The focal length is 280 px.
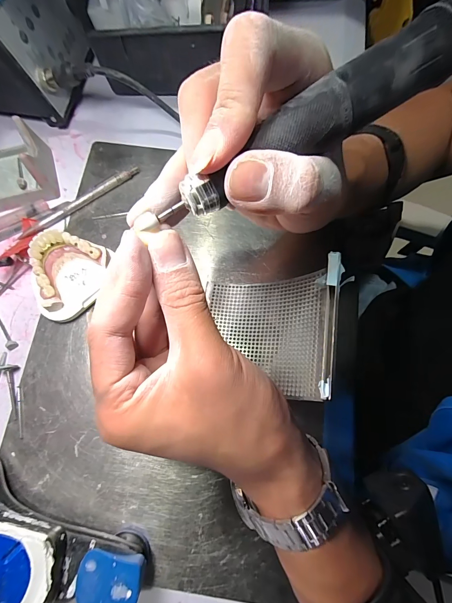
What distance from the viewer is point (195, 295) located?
0.124 metres

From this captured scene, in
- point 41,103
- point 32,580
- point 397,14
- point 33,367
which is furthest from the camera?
point 397,14

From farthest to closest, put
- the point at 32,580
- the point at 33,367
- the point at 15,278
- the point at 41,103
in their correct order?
the point at 41,103, the point at 15,278, the point at 33,367, the point at 32,580

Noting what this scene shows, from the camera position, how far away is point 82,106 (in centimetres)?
35.1

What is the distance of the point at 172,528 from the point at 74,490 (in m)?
0.085

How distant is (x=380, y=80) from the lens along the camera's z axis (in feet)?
0.424

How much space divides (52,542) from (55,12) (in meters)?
0.474

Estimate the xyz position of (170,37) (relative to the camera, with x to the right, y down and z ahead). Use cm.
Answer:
(-5.4, -23.9, 30.2)

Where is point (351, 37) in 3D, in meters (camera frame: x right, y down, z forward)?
(0.160, -0.333, 0.434)

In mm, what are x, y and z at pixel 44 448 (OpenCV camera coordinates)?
(-152, 125, 213)

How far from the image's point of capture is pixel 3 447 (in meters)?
0.212

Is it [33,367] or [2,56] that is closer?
[33,367]

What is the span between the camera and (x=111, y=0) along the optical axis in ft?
0.961

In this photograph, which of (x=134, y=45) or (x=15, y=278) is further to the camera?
(x=134, y=45)

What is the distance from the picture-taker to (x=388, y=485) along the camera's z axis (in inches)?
6.98

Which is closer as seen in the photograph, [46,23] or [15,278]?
[15,278]

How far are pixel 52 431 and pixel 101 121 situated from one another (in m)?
0.332

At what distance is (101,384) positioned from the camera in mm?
112

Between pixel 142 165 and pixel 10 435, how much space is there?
11.46 inches

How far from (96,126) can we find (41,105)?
53 mm

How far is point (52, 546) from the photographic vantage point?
158 millimetres

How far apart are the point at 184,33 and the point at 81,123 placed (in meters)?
0.138

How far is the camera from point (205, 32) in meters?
0.299
